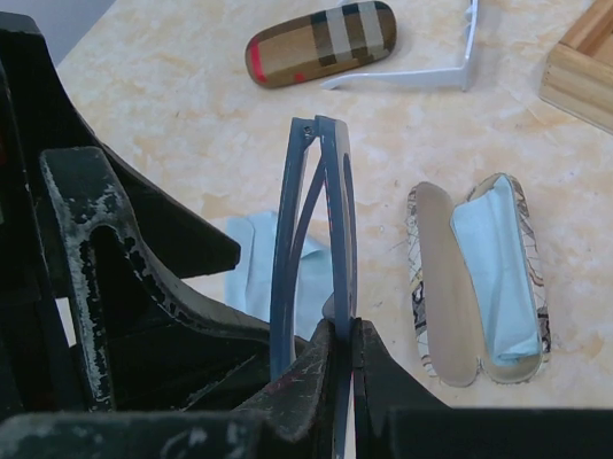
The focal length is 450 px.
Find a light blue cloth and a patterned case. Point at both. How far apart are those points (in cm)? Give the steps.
Light blue cloth: pixel (483, 223), depth ≈ 36.2 cm
Patterned case: pixel (328, 43), depth ≈ 44.1 cm
Difference in the image plane ≈ 22.7 cm
Depth difference = 44.1 - 36.2 = 7.9 cm
Distance = √(difference in the image plane² + depth difference²) = √(22.7² + 7.9²) = 24.0 cm
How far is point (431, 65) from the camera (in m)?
0.451
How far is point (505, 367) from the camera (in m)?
0.312
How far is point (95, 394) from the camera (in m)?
0.104
